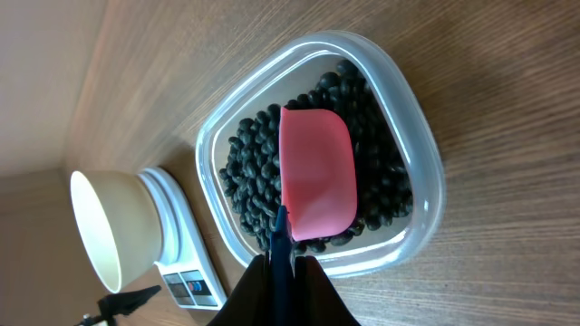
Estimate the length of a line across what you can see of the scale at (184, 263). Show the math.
True span: about 21.5 cm
Edge pixels: (145, 168), (202, 309)
Apparent span = sqrt((202 - 145)^2 + (309 - 168)^2) = 152 px
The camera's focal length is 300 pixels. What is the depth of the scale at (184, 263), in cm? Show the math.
Depth = focal length * true span / apparent span = 300 * 21.5 / 152 = 42.4 cm
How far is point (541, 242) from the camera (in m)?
0.151
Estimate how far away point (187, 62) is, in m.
0.331
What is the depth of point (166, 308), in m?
0.571
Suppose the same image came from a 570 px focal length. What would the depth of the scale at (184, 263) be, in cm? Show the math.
Depth = focal length * true span / apparent span = 570 * 21.5 / 152 = 80.6 cm
